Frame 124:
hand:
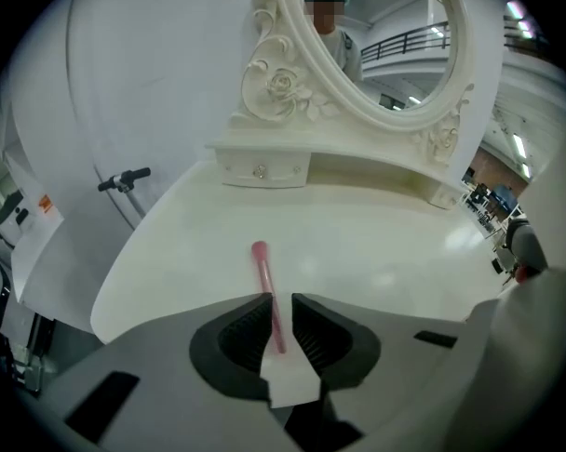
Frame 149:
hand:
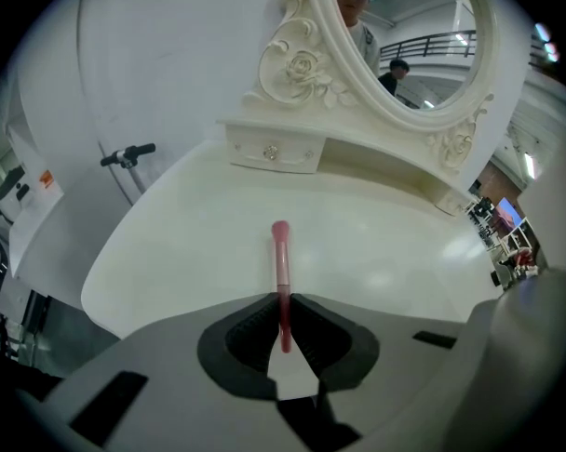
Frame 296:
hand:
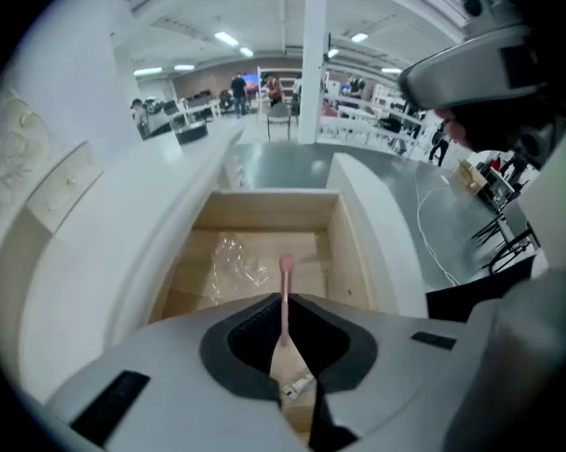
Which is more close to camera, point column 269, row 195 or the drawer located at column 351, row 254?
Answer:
Should be the drawer located at column 351, row 254.
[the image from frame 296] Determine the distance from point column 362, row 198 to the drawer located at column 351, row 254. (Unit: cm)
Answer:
My estimate is 6.2 centimeters.
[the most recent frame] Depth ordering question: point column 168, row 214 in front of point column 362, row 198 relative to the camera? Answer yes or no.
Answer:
Yes.
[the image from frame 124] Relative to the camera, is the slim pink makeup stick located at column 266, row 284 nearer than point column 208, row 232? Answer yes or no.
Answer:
Yes.
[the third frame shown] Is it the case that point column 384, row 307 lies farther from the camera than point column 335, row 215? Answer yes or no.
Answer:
No.
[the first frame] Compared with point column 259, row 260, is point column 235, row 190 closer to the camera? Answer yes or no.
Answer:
No.
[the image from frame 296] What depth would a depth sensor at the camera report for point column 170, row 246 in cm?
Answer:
The depth is 8.2 centimeters.
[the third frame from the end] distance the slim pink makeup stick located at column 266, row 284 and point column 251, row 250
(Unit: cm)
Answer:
My estimate is 5.0 centimeters.
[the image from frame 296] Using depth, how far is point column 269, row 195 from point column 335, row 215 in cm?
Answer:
Estimated: 9.8 centimeters.
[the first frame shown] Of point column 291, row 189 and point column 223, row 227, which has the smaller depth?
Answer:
Looks like point column 223, row 227.
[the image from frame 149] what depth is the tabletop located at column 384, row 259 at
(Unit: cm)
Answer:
It's about 16.5 centimeters away.
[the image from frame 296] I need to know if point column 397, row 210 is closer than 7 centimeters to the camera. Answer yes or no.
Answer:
No.
